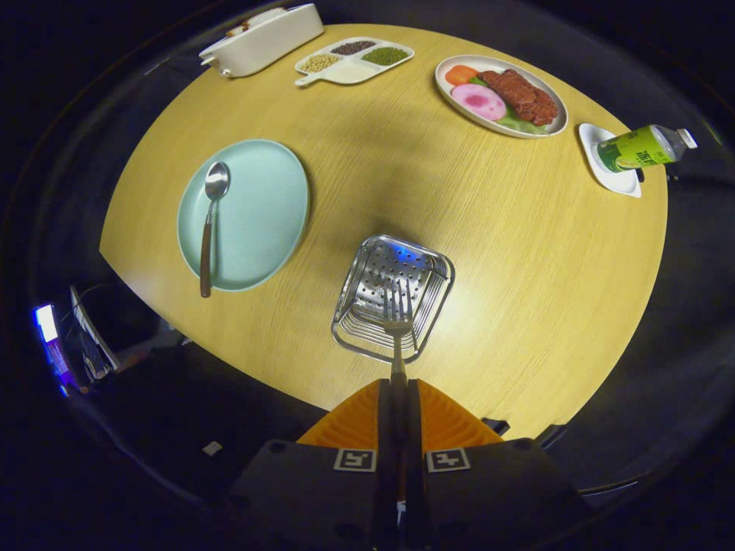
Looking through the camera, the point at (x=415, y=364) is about 28.8 cm away.
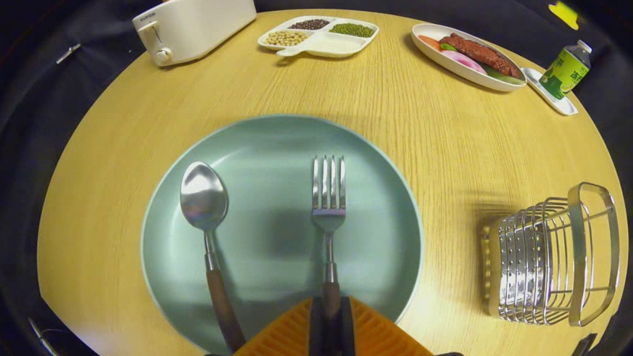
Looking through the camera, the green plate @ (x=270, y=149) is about 19.0 cm away.
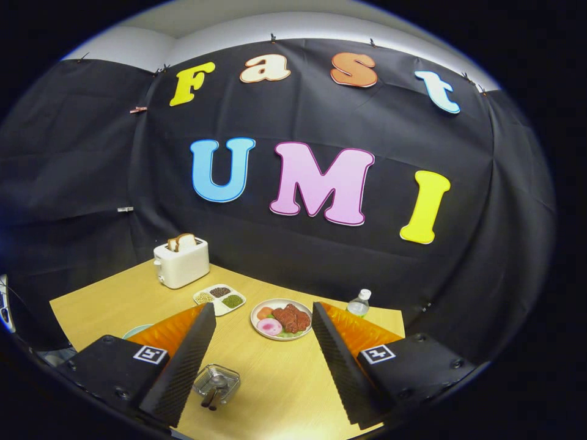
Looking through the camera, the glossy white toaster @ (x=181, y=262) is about 62.7 cm away.
